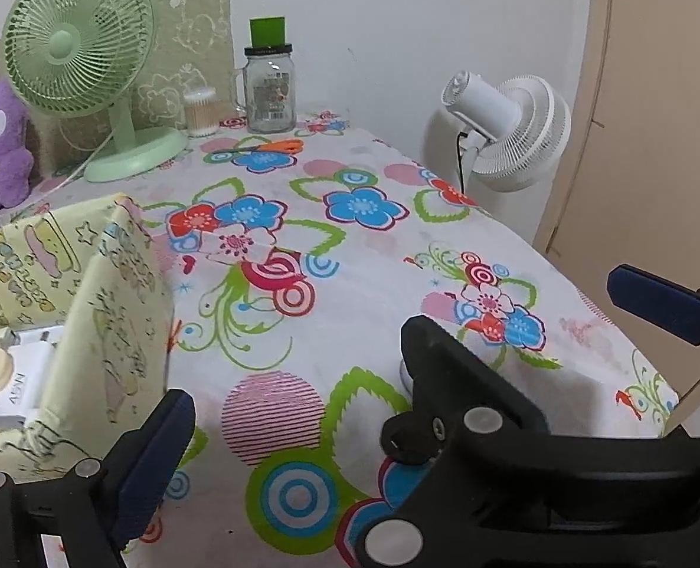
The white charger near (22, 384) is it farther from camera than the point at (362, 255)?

No.

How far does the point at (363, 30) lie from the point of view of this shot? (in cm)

59 centimetres.

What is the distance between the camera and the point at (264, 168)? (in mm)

413 millimetres.

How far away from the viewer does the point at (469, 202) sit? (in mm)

378 millimetres.

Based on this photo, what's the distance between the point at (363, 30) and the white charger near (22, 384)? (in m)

0.76 metres.

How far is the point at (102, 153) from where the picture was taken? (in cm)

44 centimetres.

